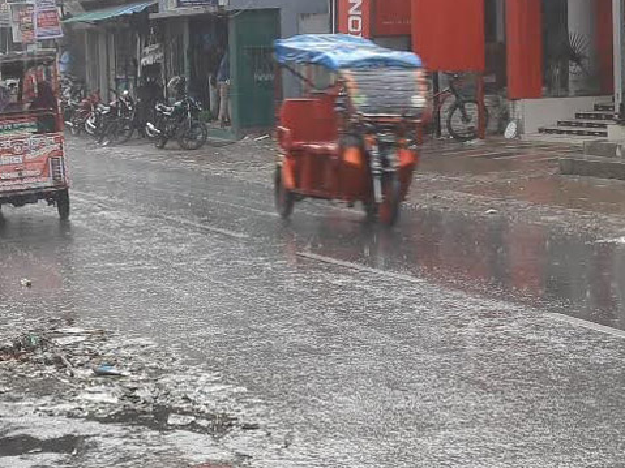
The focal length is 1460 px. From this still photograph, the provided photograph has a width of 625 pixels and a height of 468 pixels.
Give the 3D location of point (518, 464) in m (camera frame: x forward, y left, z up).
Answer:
(6.34, -0.89, -1.00)

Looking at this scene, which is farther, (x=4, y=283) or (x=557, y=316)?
(x=4, y=283)

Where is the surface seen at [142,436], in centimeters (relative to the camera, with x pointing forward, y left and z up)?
(705, 82, -98)

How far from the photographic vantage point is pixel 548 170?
20565 mm

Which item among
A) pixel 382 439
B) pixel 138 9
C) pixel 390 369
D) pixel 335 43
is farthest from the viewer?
pixel 138 9

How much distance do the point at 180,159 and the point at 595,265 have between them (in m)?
16.4

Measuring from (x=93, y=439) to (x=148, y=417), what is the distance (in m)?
0.47

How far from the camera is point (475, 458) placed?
6.46 m

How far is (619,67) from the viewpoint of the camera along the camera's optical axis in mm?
22982

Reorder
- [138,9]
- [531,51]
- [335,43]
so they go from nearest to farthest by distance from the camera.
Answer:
[335,43]
[531,51]
[138,9]

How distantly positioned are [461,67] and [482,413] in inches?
741

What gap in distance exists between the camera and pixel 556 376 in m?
8.00

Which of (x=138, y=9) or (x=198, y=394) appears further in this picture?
(x=138, y=9)

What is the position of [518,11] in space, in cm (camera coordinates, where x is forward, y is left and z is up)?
(2538, -358, 388)

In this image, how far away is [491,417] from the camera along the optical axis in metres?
7.16

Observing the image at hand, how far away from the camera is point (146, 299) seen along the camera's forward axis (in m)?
11.1

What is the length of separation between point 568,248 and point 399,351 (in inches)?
193

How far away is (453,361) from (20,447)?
272cm

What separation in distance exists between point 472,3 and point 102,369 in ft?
59.9

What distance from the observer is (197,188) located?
21097 mm

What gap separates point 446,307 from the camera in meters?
10.3

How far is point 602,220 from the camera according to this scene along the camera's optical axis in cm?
1520

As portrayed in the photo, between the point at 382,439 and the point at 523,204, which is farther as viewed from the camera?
the point at 523,204
